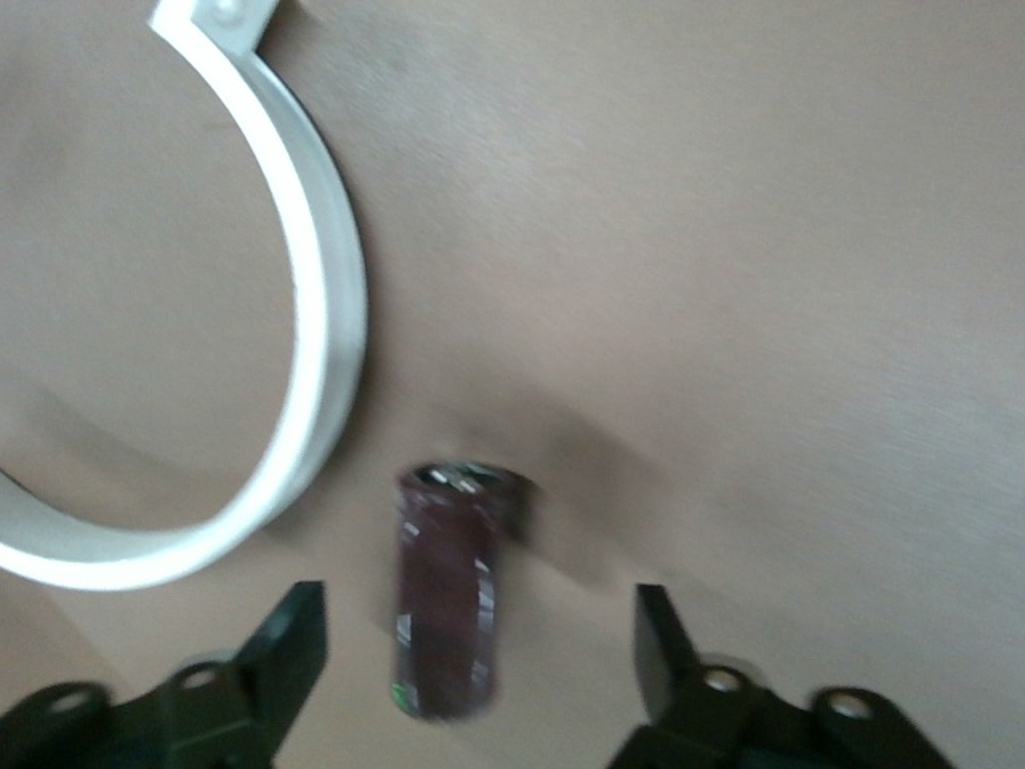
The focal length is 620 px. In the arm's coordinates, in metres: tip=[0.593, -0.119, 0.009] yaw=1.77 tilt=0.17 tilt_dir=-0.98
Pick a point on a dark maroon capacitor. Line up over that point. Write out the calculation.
Dark maroon capacitor: pixel (449, 593)
Where the gripper would land: (478, 625)
Error right in the picture ≈ -0.006 m
Error up in the picture ≈ 0.011 m
Picture right, in the arm's axes = (cos(yaw), sin(yaw)) = (cos(1.77), sin(1.77)) = (-0.198, 0.980)
Picture up, in the arm's axes = (-sin(yaw), cos(yaw)) = (-0.980, -0.198)
Move = error right × picture right + error up × picture up = -0.006 × (-0.198, 0.980) + 0.011 × (-0.980, -0.198) = (-0.010, -0.008) m
Goal = tip + move = (0.593, -0.119) + (-0.010, -0.008) = (0.583, -0.127) m
Distance to move = √((-0.010)² + (-0.008)²) = 0.013 m
Lined up before moving (within 0.02 m)? 0.013 < 0.02, so yes
